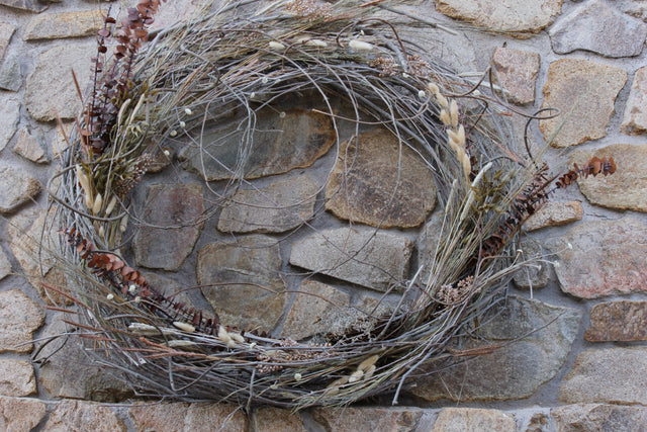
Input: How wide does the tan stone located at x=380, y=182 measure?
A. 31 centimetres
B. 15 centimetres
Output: B.
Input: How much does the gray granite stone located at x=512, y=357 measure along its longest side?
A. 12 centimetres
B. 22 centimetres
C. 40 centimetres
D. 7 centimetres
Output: B.
